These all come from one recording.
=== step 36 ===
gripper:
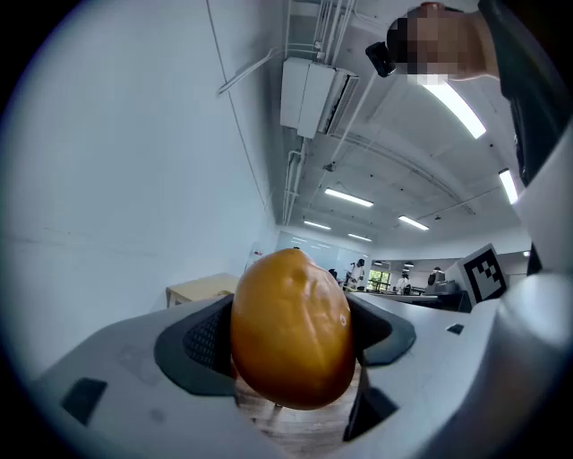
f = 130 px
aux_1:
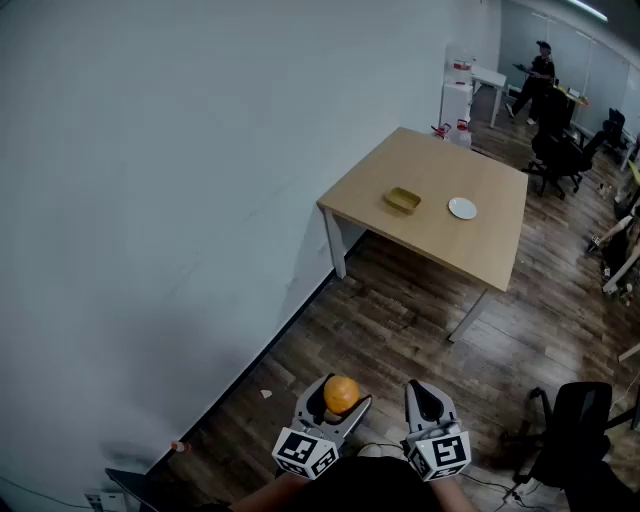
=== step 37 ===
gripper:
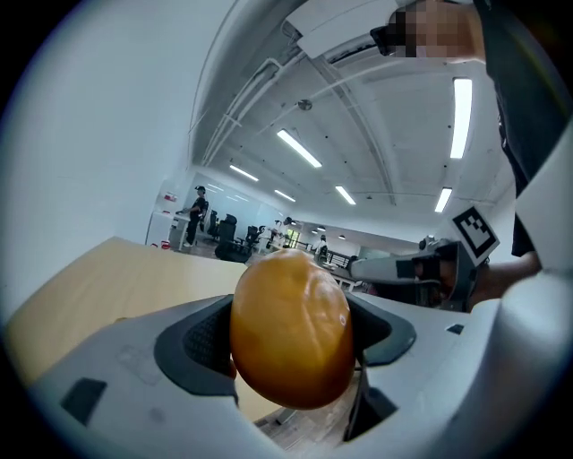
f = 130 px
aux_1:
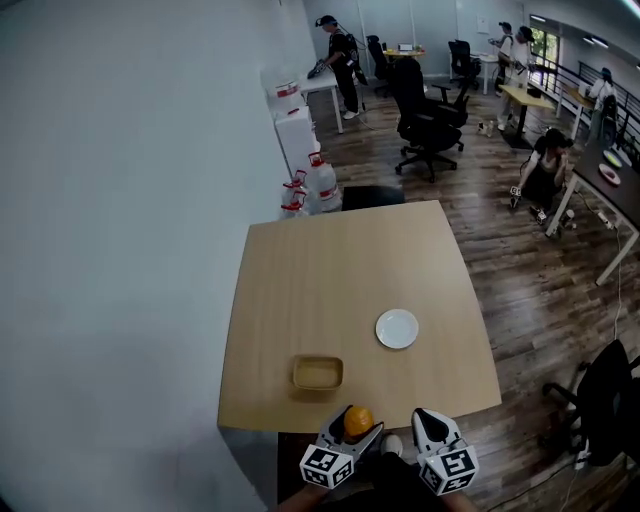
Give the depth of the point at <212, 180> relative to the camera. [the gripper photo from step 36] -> 0.92 meters.
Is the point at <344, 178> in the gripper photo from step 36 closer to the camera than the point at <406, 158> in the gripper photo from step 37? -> No.
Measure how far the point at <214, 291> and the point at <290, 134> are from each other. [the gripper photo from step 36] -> 2.74 meters.
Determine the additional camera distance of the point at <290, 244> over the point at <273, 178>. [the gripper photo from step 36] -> 2.49 meters.
